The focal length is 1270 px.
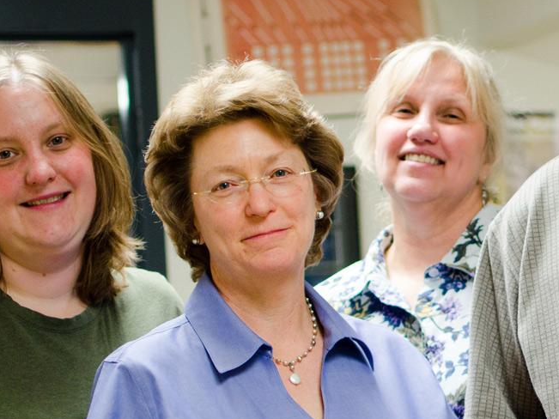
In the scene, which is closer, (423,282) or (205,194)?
(205,194)

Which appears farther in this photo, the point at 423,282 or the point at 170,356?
the point at 423,282

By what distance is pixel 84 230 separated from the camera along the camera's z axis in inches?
72.6

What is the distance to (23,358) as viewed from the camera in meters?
1.74

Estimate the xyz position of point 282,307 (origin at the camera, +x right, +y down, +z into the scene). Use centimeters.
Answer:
(0, 13, 165)

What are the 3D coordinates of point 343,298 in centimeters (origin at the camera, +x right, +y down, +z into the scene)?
(11, 16, 225)

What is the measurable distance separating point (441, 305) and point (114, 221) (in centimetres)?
58

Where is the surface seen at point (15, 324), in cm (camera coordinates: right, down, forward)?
(-36, 16, 177)

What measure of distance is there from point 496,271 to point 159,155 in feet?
1.57

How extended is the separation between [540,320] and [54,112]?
0.74 m

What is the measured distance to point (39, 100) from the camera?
1.82 metres

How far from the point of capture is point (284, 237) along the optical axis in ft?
5.21

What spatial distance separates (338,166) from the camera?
172cm

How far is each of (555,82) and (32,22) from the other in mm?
1711

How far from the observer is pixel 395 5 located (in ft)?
13.5

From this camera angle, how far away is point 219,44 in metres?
3.98

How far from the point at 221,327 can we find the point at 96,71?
429 cm

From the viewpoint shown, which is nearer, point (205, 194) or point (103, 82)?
point (205, 194)

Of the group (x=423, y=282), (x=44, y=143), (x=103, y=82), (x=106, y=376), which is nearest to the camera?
(x=106, y=376)

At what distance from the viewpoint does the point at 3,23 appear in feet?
12.6

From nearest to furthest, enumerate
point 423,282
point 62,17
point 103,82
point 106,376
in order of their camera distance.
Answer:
point 106,376 → point 423,282 → point 62,17 → point 103,82

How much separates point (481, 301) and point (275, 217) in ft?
1.10

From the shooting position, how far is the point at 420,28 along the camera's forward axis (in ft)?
13.7
